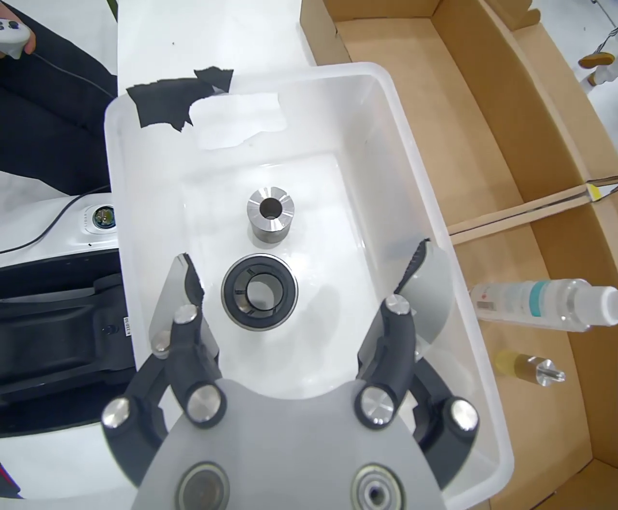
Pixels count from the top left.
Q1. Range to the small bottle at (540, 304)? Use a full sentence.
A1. From where the picture was taken, the small bottle at (540, 304) is about 6.5 inches away.

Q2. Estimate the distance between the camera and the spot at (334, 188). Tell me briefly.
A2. The spot at (334, 188) sits 9.8 inches from the camera.

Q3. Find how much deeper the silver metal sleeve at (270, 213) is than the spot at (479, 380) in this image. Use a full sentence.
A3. Measured from the camera, the silver metal sleeve at (270, 213) sits behind the spot at (479, 380) by 2.2 inches.

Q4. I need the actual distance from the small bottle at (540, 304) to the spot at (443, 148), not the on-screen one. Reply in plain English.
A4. Straight-line distance, the small bottle at (540, 304) to the spot at (443, 148): 7.6 inches.

